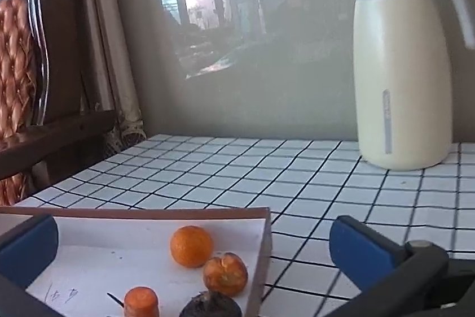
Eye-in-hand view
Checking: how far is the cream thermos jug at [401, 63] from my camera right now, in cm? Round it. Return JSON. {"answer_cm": 46}
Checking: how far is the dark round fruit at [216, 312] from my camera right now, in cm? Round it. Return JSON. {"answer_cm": 27}
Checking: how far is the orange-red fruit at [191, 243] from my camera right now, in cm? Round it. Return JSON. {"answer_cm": 37}
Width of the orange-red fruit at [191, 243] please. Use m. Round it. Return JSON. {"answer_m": 0.04}
